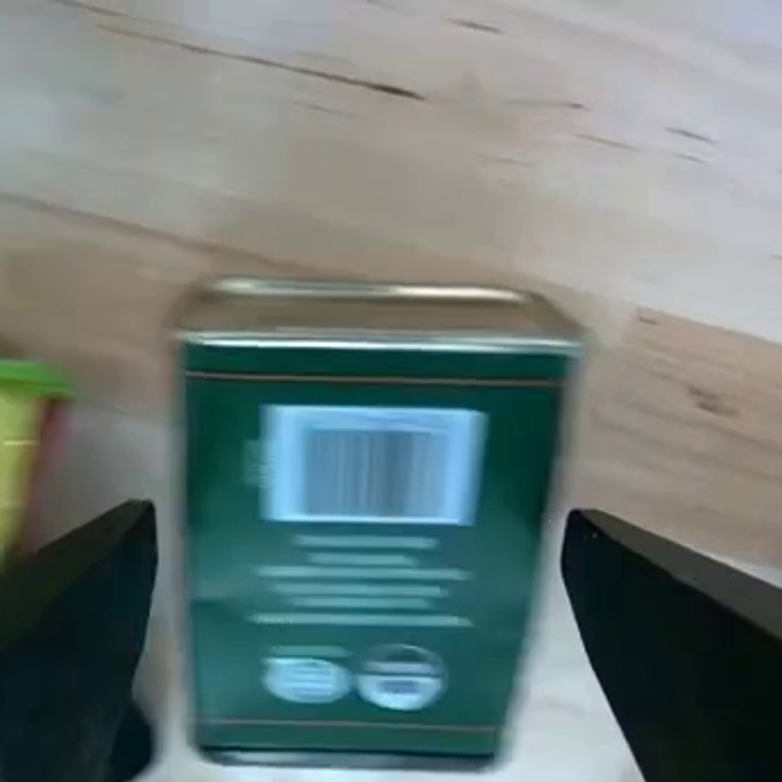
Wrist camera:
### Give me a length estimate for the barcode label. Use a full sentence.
The length of the barcode label is about 31 mm.

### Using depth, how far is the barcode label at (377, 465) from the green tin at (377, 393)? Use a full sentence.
Going straight from the barcode label at (377, 465) to the green tin at (377, 393) covers 12 mm.

